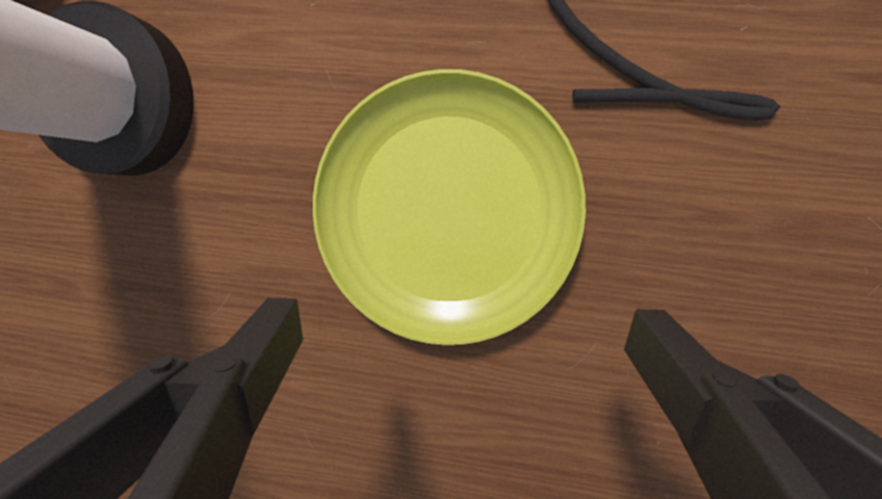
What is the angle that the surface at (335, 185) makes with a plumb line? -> Around 53°
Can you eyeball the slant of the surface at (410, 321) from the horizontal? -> Around 41°
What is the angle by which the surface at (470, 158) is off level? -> Around 0°
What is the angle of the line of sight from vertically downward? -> Around 10°
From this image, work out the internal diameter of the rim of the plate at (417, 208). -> Around 13.4 centimetres
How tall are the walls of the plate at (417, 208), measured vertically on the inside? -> Around 1.5 centimetres
